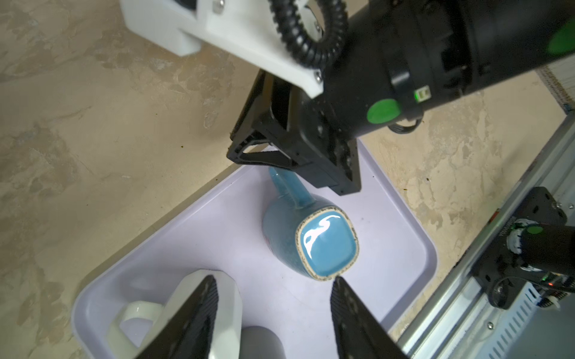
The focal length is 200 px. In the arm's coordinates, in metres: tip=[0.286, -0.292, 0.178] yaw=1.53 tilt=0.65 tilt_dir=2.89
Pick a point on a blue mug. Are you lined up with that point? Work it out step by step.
Blue mug: pixel (310, 234)
Spot straight below the gripper: (257, 240)
Offset right in the image ≈ 0.032 m
Offset up in the image ≈ 0.017 m
Image right, in the arm's axes = (cos(yaw), sin(yaw)) = (cos(1.53), sin(1.53)) = (0.041, 0.999)
Image up, in the arm's axes = (-sin(yaw), cos(yaw)) = (-0.999, 0.041)
Move = offset right × image right + offset up × image up = 0.032 × (0.041, 0.999) + 0.017 × (-0.999, 0.041) = (-0.016, 0.033) m
Target = tip + move = (0.286, -0.292) + (-0.016, 0.033) = (0.270, -0.259) m
Length of the move = √((-0.016)² + 0.033²) = 0.037 m
Lined up (within 0.02 m)? 0.037 ≥ 0.02, so no
